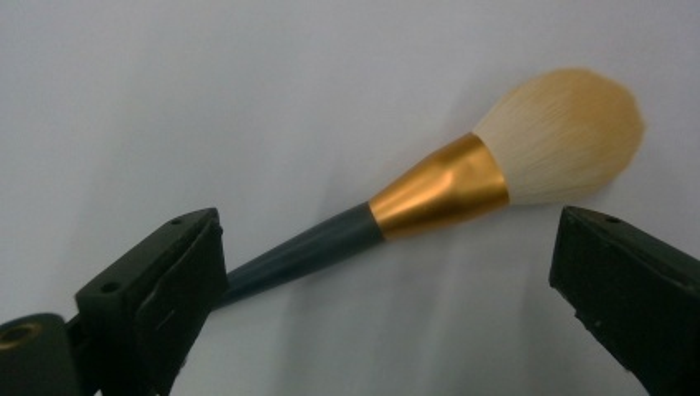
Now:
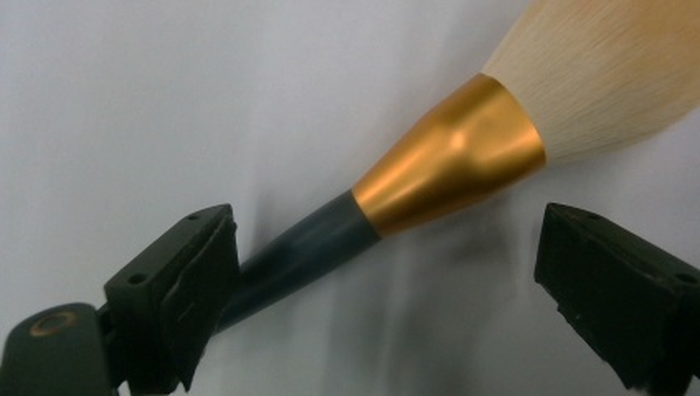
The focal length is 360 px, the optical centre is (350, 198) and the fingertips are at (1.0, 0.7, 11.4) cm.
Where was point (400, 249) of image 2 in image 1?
[398, 251]
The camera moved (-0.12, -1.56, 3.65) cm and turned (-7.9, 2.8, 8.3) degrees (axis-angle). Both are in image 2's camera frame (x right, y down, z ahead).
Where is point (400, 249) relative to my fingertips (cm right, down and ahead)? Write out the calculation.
In image 1: (398, 251)
Lens distortion: small
Without the rotation = (398, 251) rotated by (7.9, -2.8, -8.3) degrees = (383, 195)
Parallax in y = 195 - 249 = -54 px
Pixels from centre = 195 - 198 = -3 px
Depth = (focal length * move down - pixels from centre * move ahead) / parallax = (360 * (-1.56) - (-3) * 3.65) / (-54) = (-561.6 - (-10.95)) / (-54) = -550.65 / (-54) = 10.2 cm
Right of the camera = (x - centre x) * depth / focal length = (400 - 350) * 10.2 / 360 = 1.4 cm
Down from the camera = (y - centre y) * depth / focal length = (249 - 198) * 10.2 / 360 = 1.4 cm
Offset = (right, down, depth) - fingertips = (1.4, 1.4, 10.2) - (1.0, 0.7, 11.4) = (0.4, 0.7, -1.2) cm
Between the fingers? yes
